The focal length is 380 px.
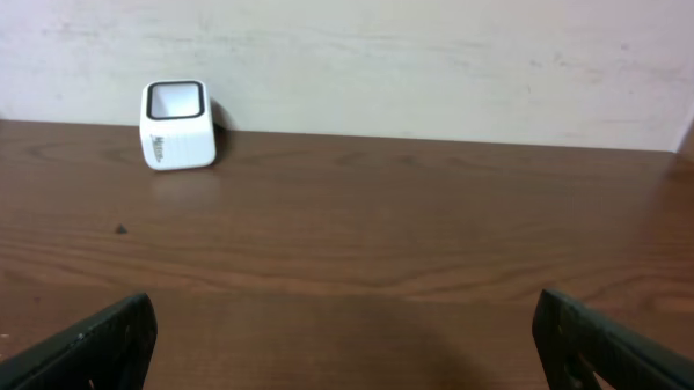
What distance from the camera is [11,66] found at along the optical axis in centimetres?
55.6

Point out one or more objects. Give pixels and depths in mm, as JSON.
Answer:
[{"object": "pale wall", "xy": [437, 52], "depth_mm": 530}, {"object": "scanner", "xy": [177, 124], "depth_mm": 457}]

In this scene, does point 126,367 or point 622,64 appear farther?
point 622,64

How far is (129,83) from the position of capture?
565 mm

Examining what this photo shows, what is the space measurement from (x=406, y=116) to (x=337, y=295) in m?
0.348

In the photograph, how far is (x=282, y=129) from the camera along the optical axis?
0.602 meters

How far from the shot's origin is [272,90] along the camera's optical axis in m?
0.567

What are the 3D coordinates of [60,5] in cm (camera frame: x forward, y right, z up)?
(50.8, -40.0, 26.6)

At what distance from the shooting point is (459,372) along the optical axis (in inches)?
10.60

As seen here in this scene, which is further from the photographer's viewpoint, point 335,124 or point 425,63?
point 335,124

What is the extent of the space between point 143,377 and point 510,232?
400mm

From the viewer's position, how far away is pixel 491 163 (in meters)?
0.557

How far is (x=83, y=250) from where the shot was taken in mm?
352

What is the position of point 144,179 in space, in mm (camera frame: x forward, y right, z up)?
(467, -256, 19)

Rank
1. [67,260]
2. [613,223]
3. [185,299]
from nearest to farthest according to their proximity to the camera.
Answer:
[185,299]
[67,260]
[613,223]

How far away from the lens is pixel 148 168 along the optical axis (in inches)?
19.29

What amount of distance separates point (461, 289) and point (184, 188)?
33.4 centimetres

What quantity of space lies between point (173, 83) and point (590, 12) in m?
0.570
